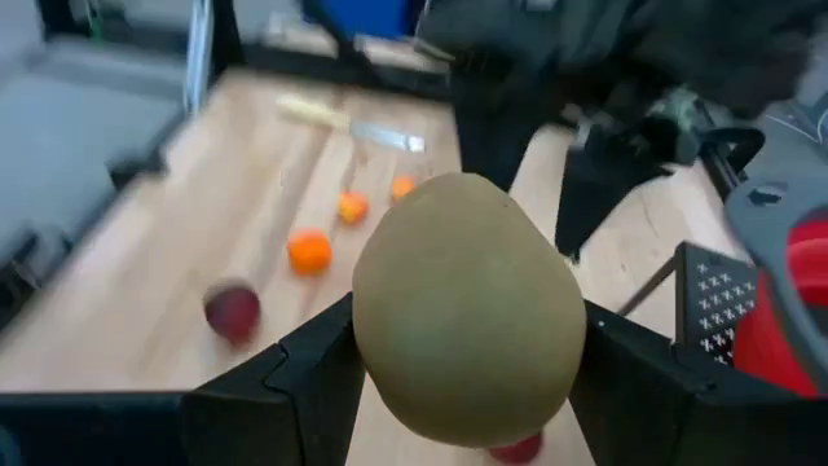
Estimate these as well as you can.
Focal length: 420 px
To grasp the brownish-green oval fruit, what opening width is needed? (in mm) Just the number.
43
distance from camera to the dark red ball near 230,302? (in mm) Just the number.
335
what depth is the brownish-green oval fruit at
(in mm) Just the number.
70
